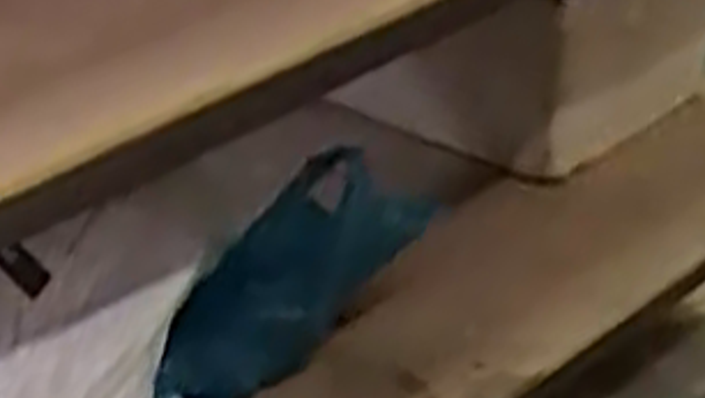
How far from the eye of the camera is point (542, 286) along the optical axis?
4.555ft

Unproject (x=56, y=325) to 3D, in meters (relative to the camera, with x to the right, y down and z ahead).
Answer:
(-0.199, 0.085, 1.050)

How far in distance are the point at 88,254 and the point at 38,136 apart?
171mm

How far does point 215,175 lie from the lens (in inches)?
50.32

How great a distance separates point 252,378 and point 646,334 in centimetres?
58.1

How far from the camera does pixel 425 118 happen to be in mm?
1663

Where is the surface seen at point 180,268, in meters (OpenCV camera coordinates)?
(-0.120, 0.048, 1.095)

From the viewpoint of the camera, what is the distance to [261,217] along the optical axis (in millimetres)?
1279

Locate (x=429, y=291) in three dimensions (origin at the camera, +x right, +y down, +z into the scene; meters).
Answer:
(0.072, 0.086, 1.477)

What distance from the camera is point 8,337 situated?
39.87 inches

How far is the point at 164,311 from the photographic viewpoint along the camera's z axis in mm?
1102

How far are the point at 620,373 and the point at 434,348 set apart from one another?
1.041 ft

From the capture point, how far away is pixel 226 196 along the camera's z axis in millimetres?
1277

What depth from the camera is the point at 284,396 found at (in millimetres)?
1283

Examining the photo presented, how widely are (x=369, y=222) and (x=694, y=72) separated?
0.504m

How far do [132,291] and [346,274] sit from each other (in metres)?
0.262

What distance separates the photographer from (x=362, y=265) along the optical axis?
1.315m
